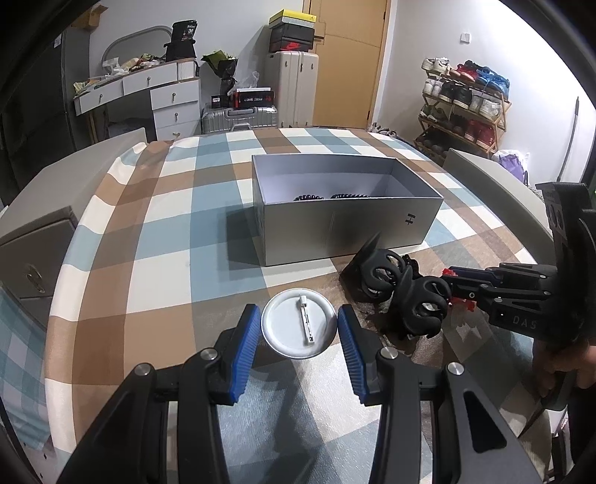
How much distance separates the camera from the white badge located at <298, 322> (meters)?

It's roughly 0.122 meters from the lens.

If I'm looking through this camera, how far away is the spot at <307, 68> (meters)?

The spot at <307, 68> sits about 1.206 meters away.

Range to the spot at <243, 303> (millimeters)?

About 172 millimeters.

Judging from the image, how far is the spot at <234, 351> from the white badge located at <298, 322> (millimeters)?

About 49 millimeters.

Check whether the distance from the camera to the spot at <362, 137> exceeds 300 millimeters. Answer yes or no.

yes

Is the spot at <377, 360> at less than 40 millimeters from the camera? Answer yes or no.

no

